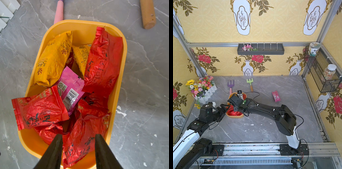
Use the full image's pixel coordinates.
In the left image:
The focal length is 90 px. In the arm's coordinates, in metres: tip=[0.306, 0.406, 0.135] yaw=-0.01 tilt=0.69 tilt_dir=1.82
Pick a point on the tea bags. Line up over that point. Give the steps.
Tea bags: pixel (98, 64)
Spot straight below the gripper: (82, 131)
Gap right in the picture ≈ 0.023 m
Gap up in the picture ≈ 0.086 m
Picture right, in the arm's axes = (cos(yaw), sin(yaw)) = (cos(-0.01), sin(-0.01)) = (1.000, -0.010)
Picture up, in the arm's axes = (-sin(yaw), cos(yaw)) = (0.010, 1.000)
Move = gap right × picture right + gap up × picture up = 0.023 × (1.000, -0.010) + 0.086 × (0.010, 1.000) = (0.024, 0.086) m
Target = tip + move = (0.306, 0.406) + (0.024, 0.086) = (0.330, 0.492) m
Length of the move = √(0.024² + 0.086²) = 0.089 m
Lined up already (within 0.02 m)? 0.089 ≥ 0.02, so no
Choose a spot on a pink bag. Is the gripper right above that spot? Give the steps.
Pink bag: pixel (69, 89)
Spot straight below the gripper: (82, 131)
Gap right in the picture ≈ -0.026 m
Gap up in the picture ≈ 0.057 m
Picture right, in the arm's axes = (cos(yaw), sin(yaw)) = (cos(-0.01), sin(-0.01)) = (1.000, -0.010)
Picture up, in the arm's axes = (-sin(yaw), cos(yaw)) = (0.010, 1.000)
Move = gap right × picture right + gap up × picture up = -0.026 × (1.000, -0.010) + 0.057 × (0.010, 1.000) = (-0.025, 0.057) m
Target = tip + move = (0.306, 0.406) + (-0.025, 0.057) = (0.281, 0.463) m
Length of the move = √((-0.025)² + 0.057²) = 0.062 m
Lined up (within 0.02 m)? 0.062 ≥ 0.02, so no
